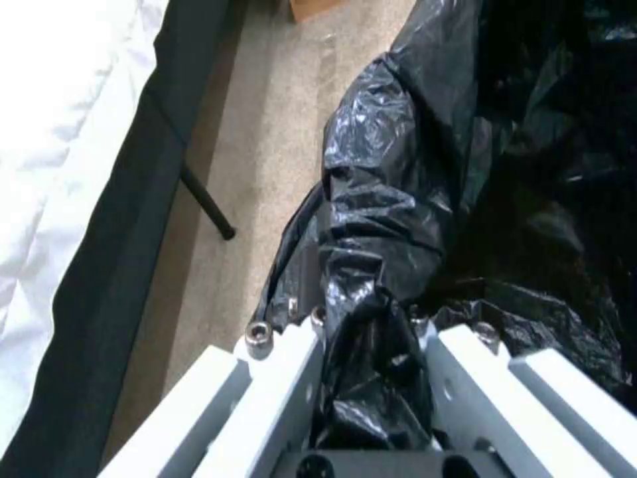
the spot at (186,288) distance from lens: 69.1 centimeters
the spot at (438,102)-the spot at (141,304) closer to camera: The spot at (438,102)
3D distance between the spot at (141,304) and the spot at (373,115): 40.7 centimeters
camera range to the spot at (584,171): 17.4 centimeters
